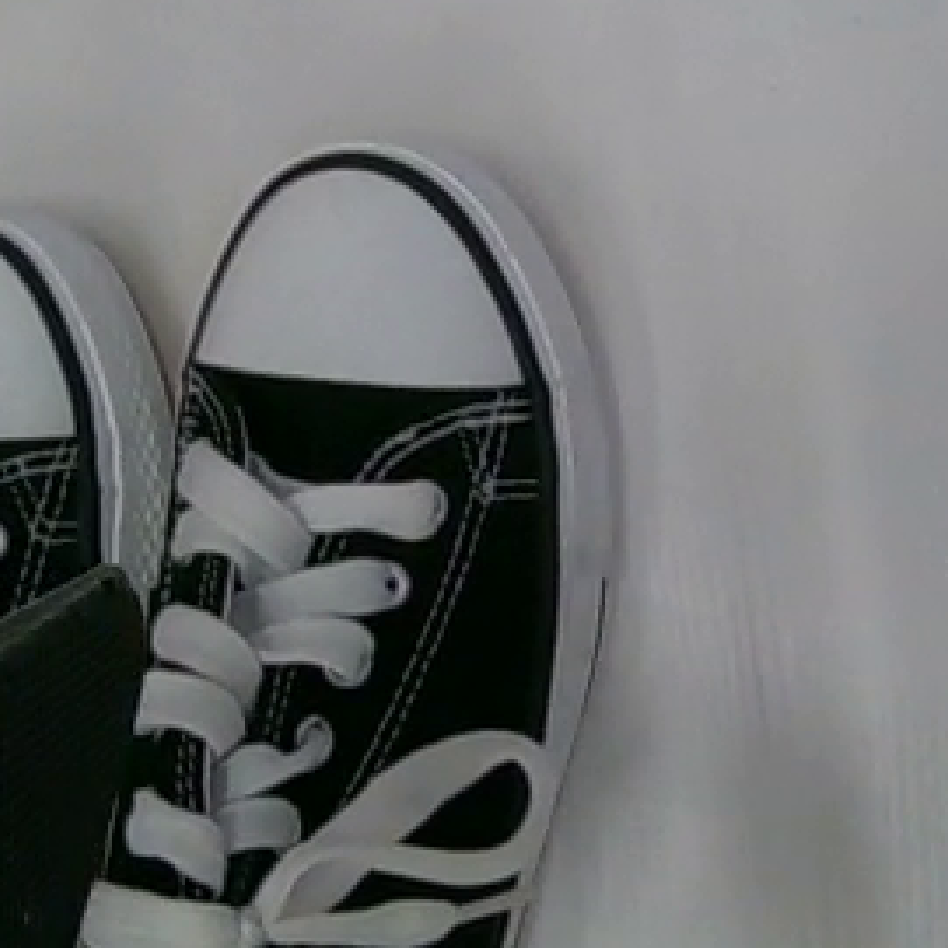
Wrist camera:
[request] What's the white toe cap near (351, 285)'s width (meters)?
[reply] 0.054 meters
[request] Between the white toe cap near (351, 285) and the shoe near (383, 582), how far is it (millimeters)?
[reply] 59 millimeters
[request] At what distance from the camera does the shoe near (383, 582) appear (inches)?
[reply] 10.0 inches
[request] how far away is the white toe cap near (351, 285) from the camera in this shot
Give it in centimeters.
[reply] 26.7 centimeters
